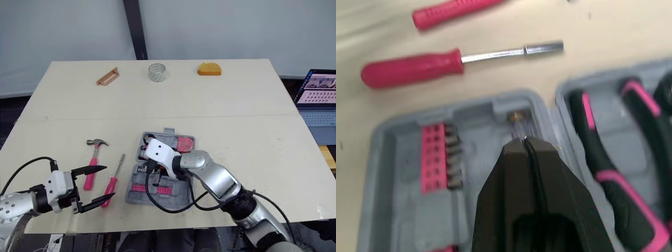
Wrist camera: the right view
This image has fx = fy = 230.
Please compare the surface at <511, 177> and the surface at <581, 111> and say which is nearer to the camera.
The surface at <511, 177>

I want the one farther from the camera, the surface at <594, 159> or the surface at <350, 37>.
The surface at <350, 37>

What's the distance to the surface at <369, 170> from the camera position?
14.2 centimetres

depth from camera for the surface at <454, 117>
15.9 centimetres

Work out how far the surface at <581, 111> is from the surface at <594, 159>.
3.2 centimetres

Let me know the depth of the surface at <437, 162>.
14.4 centimetres

